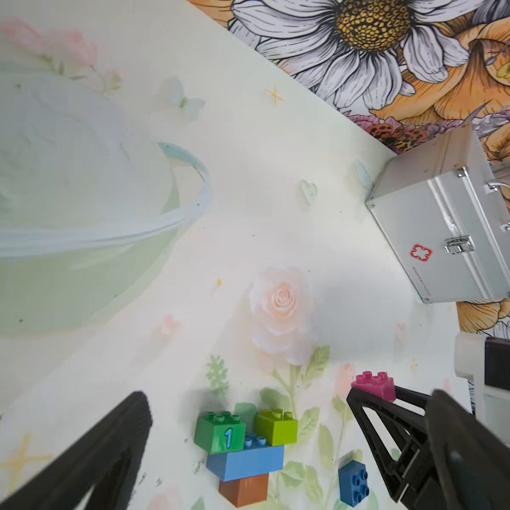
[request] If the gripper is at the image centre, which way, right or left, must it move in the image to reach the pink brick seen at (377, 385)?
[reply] right
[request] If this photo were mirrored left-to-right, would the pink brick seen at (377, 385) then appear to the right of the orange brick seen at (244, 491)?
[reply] no
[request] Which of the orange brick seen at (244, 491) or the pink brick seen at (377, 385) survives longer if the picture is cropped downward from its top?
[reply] the orange brick
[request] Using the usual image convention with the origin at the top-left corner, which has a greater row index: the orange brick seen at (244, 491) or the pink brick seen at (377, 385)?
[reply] the orange brick
